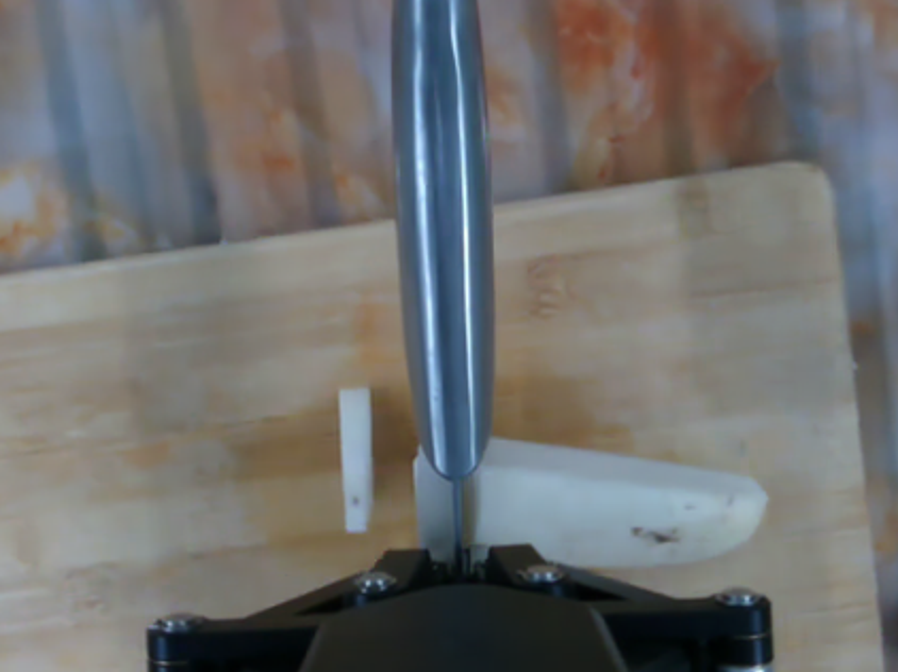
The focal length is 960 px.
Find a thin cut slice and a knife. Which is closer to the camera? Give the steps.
Thin cut slice: pixel (354, 460), depth ≈ 29.0 cm
Knife: pixel (443, 232), depth ≈ 16.1 cm
Depths: 16.1 < 29.0
Closer to the camera: knife
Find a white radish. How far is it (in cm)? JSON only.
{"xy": [607, 502], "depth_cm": 25.4}
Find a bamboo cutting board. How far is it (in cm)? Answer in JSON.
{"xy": [58, 402], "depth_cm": 31.5}
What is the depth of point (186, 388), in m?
0.313
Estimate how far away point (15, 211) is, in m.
0.325
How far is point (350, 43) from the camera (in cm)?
31.8
